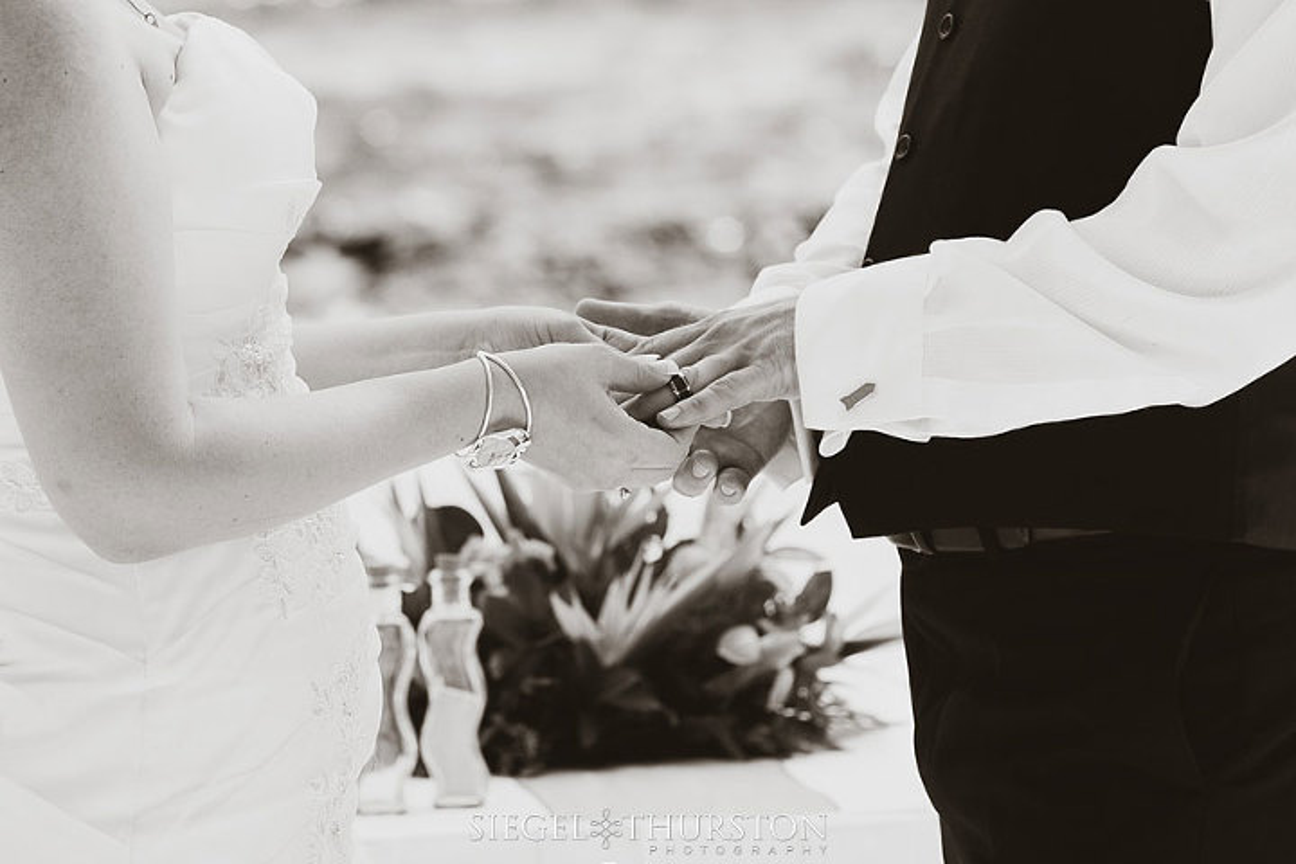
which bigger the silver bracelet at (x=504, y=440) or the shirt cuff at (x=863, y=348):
the shirt cuff
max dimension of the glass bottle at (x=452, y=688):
0.19 metres
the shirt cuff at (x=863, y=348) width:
0.07 metres
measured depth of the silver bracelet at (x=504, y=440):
1.30 metres
